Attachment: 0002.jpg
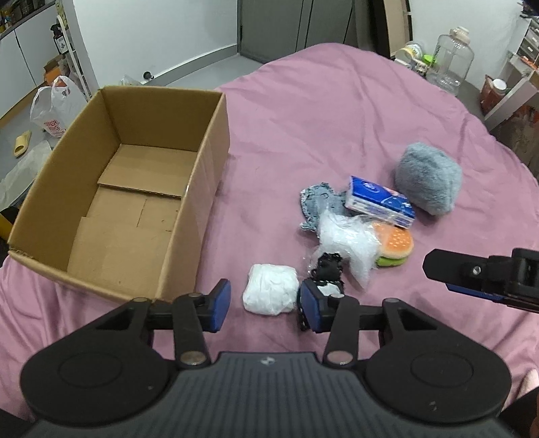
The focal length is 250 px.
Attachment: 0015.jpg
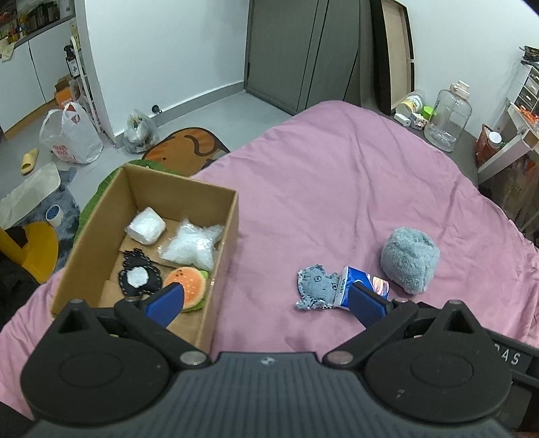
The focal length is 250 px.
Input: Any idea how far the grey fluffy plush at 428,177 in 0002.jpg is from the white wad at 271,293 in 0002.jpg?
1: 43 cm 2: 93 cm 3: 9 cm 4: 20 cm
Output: 4
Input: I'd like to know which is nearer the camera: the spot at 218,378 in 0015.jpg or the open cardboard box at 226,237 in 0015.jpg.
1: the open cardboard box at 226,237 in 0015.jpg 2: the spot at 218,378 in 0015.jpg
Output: 2
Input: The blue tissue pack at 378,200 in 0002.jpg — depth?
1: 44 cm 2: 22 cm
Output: 2
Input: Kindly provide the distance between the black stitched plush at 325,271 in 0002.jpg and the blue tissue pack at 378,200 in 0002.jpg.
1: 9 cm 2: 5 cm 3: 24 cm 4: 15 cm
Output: 1
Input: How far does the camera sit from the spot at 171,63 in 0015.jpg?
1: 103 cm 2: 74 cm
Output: 1
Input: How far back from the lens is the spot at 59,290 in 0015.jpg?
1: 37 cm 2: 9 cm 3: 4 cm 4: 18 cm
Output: 4
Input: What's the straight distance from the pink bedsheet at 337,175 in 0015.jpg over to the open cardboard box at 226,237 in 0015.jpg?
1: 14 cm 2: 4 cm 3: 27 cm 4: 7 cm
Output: 3
